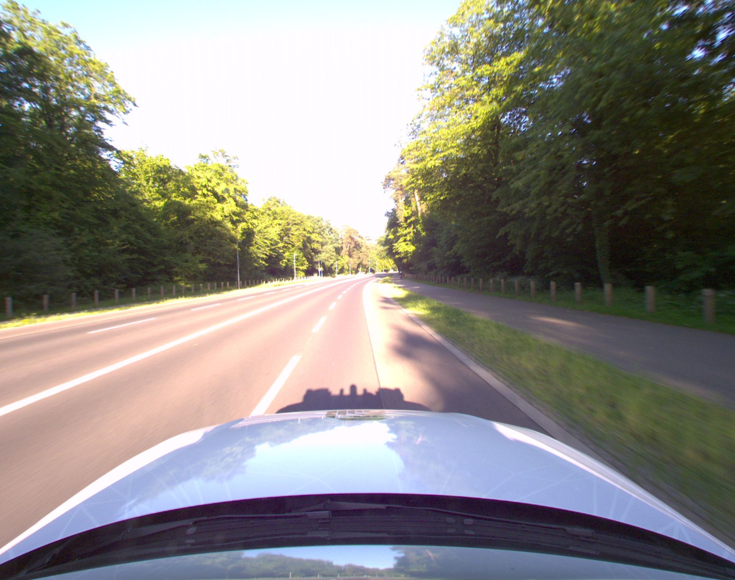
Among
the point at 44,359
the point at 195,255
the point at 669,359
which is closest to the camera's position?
the point at 669,359

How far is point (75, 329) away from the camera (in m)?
10.4

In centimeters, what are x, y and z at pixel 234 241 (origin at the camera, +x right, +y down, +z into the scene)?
(-1592, -569, 4264)

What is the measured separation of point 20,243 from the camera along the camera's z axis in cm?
1642

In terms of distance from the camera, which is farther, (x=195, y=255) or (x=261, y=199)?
(x=261, y=199)

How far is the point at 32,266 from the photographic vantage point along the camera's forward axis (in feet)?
54.0

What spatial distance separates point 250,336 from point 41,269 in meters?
15.5

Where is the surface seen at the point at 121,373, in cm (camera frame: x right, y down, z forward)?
(-393, 130, 573)

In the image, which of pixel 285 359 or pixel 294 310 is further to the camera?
pixel 294 310

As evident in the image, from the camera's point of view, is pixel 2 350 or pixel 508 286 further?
pixel 508 286

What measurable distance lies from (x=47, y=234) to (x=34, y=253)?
9.71ft

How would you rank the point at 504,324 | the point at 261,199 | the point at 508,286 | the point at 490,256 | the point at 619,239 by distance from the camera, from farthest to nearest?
the point at 261,199
the point at 490,256
the point at 508,286
the point at 619,239
the point at 504,324

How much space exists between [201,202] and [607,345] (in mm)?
37275

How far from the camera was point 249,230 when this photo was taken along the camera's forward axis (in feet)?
148

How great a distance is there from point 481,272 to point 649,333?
652 inches

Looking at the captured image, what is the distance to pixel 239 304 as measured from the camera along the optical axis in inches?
729

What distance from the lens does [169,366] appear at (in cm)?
610

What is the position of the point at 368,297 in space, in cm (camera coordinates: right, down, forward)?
(0, 40, 2260)

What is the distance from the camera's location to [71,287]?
2151 cm

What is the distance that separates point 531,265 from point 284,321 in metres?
13.5

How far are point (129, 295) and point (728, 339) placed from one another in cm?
3078

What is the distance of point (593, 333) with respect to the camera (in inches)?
331

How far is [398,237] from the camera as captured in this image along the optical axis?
7228 centimetres
